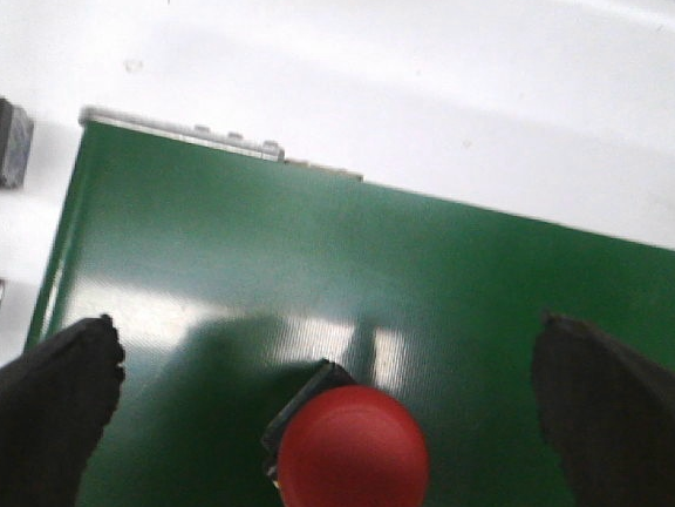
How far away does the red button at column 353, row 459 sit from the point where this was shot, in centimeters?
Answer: 14.1 cm
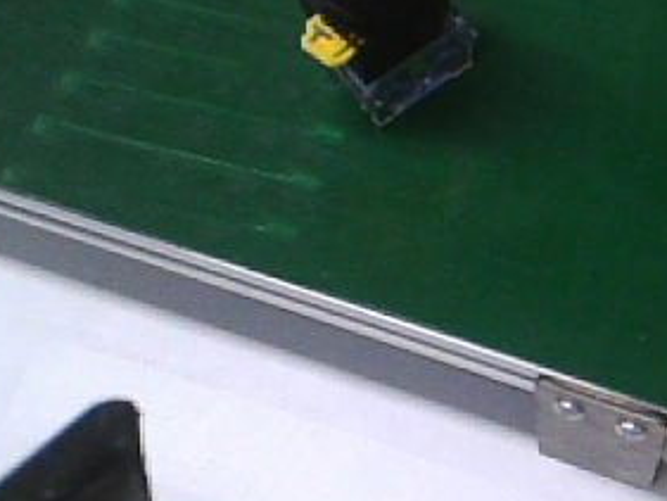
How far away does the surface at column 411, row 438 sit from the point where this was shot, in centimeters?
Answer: 34.9 cm
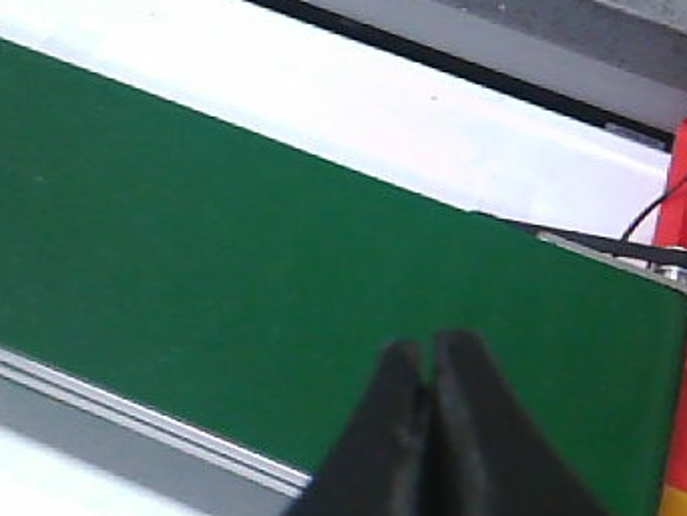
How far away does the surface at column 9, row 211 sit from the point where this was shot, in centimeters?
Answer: 43.8 cm
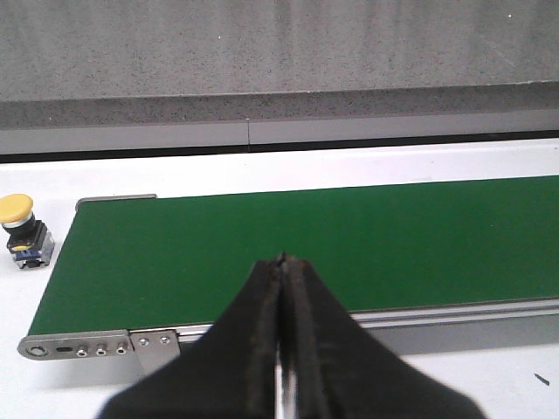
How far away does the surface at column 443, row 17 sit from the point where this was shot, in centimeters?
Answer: 75.8 cm
